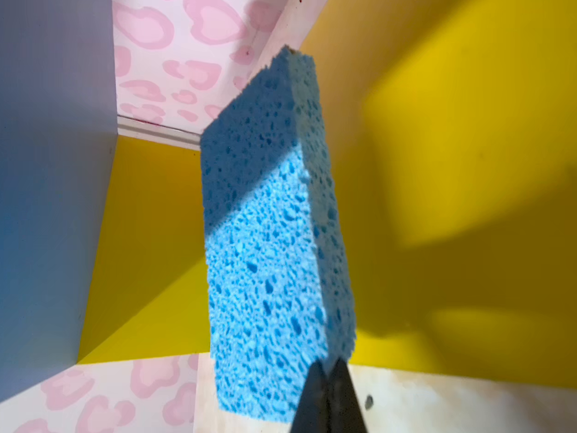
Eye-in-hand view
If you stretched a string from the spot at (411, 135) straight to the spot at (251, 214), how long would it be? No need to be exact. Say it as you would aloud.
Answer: Sixty-eight millimetres.
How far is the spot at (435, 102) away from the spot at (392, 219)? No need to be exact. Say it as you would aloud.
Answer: Forty-four millimetres.
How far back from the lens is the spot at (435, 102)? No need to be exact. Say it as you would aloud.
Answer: One hundred five millimetres.
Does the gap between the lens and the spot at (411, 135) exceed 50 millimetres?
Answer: Yes.
